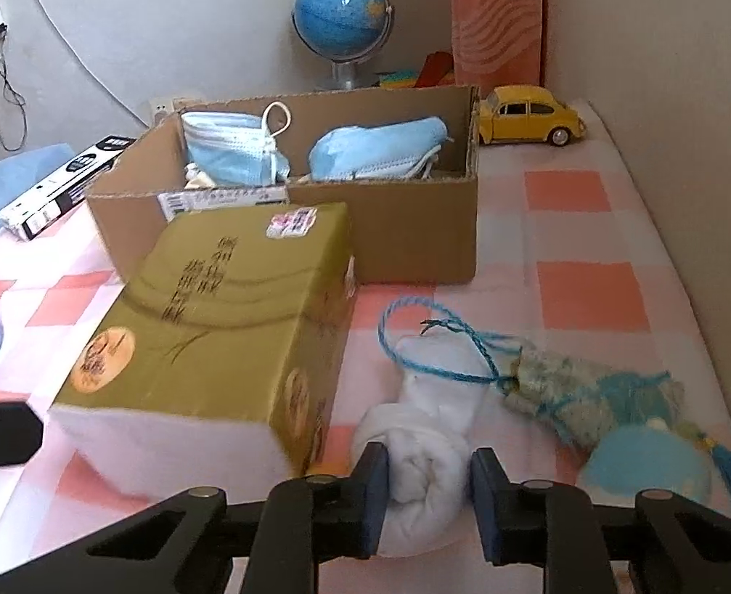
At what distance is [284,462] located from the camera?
0.169 meters

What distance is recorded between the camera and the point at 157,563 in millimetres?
65

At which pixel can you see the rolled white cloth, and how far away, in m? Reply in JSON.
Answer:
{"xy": [425, 474], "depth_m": 0.128}

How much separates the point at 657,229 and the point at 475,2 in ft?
1.922

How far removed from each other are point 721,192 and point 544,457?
156 mm

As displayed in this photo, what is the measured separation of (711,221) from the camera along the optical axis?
0.761 feet

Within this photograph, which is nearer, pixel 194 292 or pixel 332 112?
pixel 194 292

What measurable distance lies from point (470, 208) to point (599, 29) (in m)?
0.334

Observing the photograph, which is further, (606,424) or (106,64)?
(106,64)

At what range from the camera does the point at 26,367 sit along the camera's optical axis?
0.945 feet

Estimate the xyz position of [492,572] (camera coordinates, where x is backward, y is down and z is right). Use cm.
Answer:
(-16.4, 9.4, 4.2)

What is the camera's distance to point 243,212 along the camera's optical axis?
255 millimetres

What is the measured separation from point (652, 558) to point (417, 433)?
75 millimetres

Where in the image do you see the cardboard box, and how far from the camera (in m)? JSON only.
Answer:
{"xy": [377, 220], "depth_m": 0.264}

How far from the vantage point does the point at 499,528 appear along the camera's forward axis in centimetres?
8.9

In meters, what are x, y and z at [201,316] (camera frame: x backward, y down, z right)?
(-0.198, 0.007, -0.062)

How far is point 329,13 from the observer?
97.3 cm

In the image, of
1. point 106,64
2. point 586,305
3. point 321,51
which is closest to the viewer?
point 586,305

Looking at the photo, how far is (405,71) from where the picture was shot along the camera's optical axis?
3.806 ft
